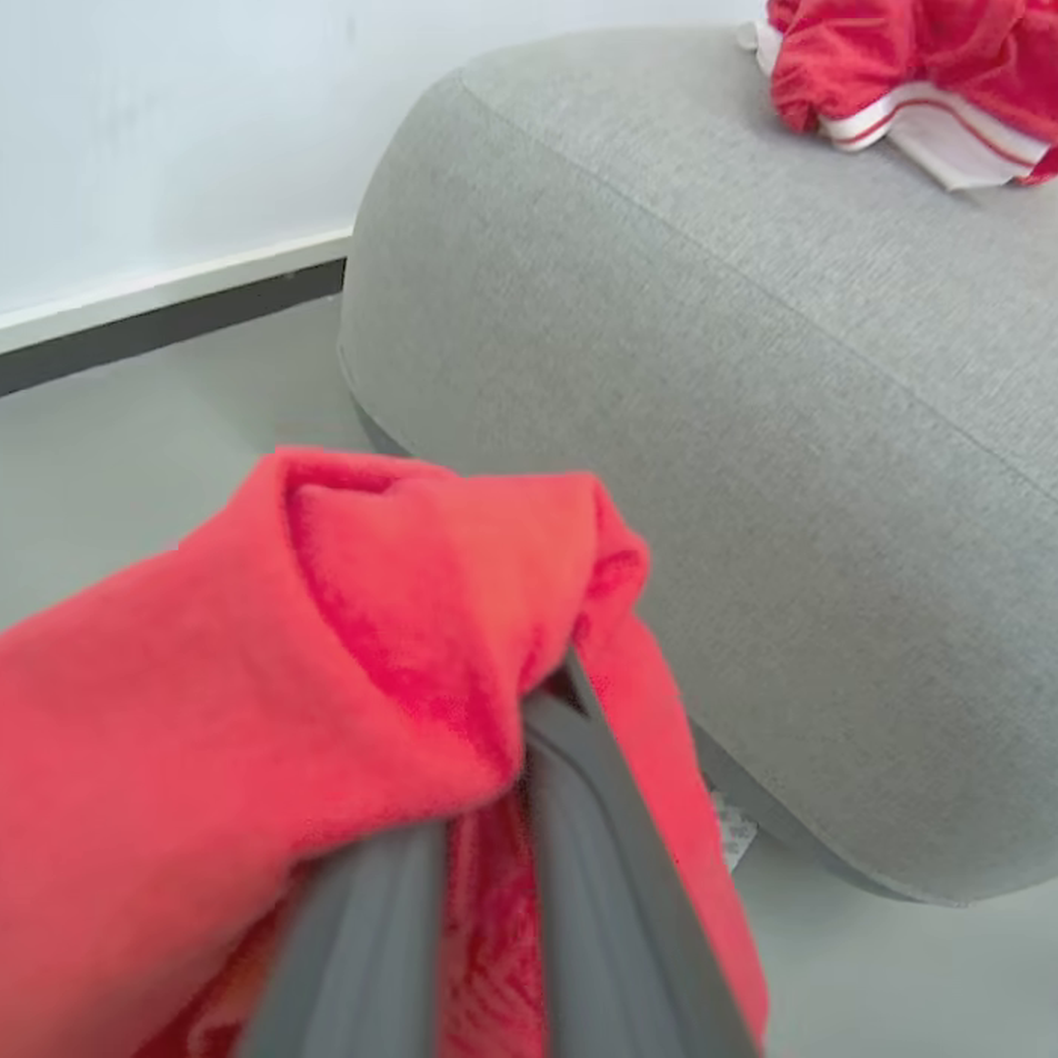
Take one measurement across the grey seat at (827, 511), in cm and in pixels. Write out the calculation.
Physical span ≈ 40.0 cm
Edges: (782, 833), (879, 150)
Apparent span = √((879 − 782)² + (833 − 150)²) = 690 px
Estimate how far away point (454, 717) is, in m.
0.08
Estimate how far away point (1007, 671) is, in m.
0.31
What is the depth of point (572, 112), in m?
0.39
